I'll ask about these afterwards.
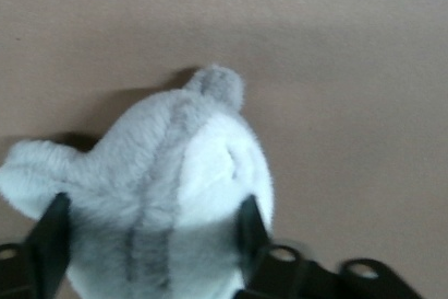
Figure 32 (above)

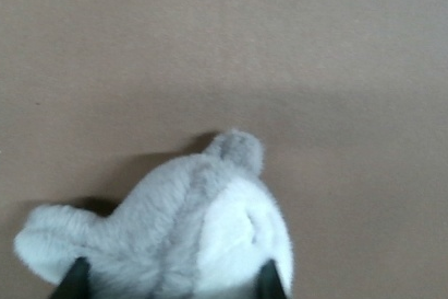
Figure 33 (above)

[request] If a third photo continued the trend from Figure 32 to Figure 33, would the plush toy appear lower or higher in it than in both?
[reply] lower
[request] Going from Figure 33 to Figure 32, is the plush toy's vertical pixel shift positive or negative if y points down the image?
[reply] negative
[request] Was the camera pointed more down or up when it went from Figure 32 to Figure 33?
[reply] up
